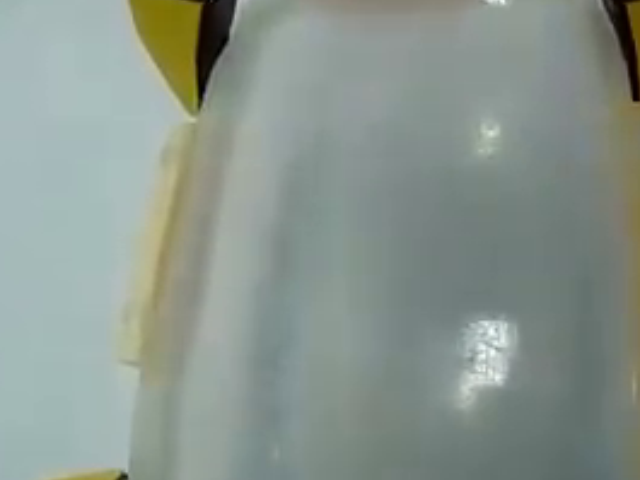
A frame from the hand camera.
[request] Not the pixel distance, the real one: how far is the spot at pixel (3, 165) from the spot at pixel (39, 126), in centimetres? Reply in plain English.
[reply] 3.5 centimeters or so.
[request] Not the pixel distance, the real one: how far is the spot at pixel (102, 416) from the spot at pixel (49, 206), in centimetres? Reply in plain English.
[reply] 11.6 centimeters or so.
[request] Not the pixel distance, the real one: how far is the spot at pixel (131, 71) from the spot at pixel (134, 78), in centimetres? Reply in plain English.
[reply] 0.7 centimeters or so.
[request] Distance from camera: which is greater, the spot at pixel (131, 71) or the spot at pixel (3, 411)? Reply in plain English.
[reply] Probably the spot at pixel (131, 71).
